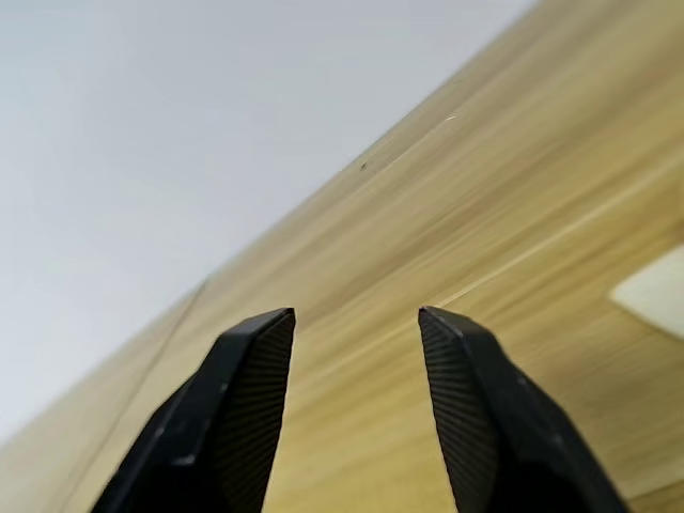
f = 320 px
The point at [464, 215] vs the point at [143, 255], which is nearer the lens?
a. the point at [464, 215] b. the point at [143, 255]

a

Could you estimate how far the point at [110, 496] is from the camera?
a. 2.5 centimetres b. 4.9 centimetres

b

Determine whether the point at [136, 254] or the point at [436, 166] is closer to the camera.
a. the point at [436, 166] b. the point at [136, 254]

a

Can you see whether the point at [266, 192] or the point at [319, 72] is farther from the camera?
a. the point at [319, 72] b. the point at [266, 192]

b

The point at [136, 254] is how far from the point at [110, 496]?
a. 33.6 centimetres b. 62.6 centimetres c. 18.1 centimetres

b

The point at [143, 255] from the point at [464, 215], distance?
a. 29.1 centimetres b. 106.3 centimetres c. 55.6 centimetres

c

